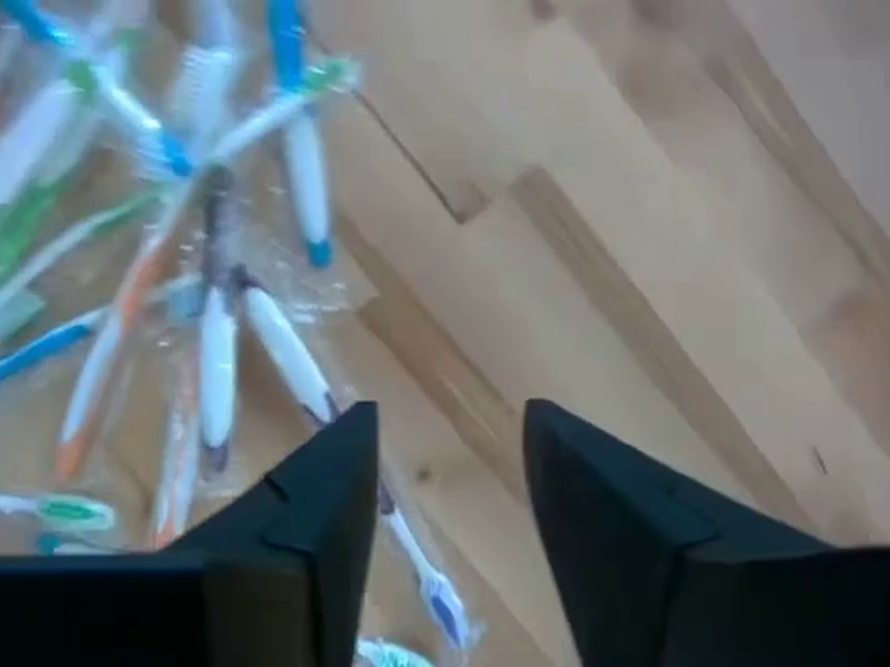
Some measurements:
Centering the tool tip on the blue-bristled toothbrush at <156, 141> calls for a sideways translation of 4 inches to the left.
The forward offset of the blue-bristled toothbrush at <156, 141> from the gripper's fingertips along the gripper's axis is 5 inches.
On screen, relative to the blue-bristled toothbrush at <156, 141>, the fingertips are lower.
